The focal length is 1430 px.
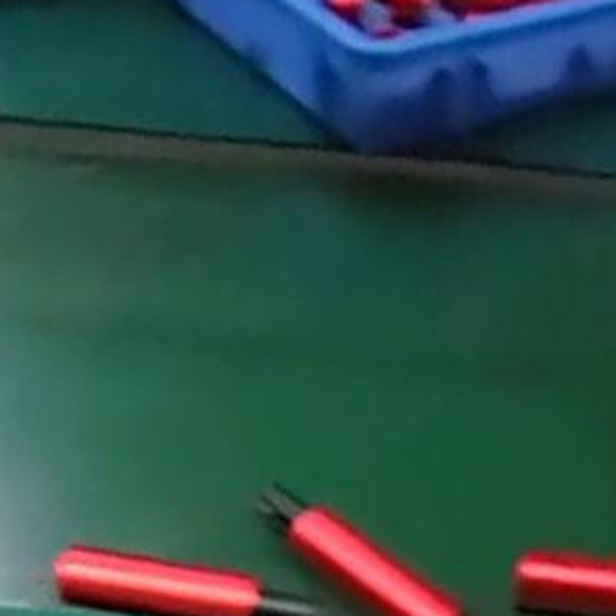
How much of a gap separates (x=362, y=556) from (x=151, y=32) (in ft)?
1.29

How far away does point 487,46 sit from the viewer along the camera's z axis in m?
0.67

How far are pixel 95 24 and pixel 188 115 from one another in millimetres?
125

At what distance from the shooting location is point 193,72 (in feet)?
2.39

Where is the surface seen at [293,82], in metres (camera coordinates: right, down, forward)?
(-0.007, -0.107, 0.694)

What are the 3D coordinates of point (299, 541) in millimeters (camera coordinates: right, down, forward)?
(-3, 79, 476)

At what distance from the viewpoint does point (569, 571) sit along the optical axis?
18.09 inches

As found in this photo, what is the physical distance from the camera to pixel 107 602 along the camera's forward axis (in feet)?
1.49

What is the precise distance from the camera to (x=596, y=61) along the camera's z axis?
713 mm

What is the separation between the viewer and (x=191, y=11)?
764mm

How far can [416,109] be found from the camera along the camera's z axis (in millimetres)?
676

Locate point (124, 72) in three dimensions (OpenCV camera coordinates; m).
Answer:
(-0.092, -0.117, 0.724)

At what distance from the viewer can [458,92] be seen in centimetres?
68.1

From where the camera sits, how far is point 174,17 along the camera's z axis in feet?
2.59
